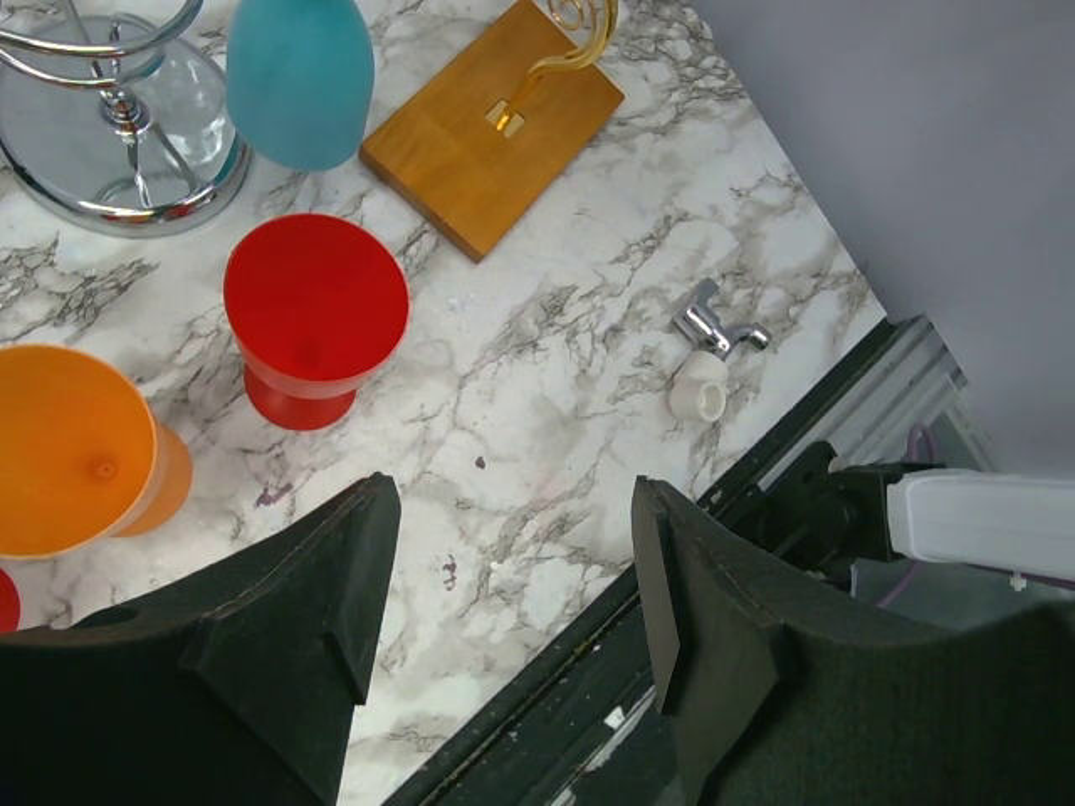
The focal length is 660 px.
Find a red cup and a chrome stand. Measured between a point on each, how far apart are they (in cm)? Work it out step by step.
Red cup: pixel (314, 293), depth ≈ 31.9 cm
Chrome stand: pixel (136, 155), depth ≈ 42.1 cm
Difference across the image ≈ 18.6 cm
Depth difference = 42.1 - 31.9 = 10.2 cm
Distance = √(difference across the image² + depth difference²) = √(18.6² + 10.2²) = 21.2 cm
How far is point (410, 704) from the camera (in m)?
0.452
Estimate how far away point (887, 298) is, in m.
0.716
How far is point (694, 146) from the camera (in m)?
0.625
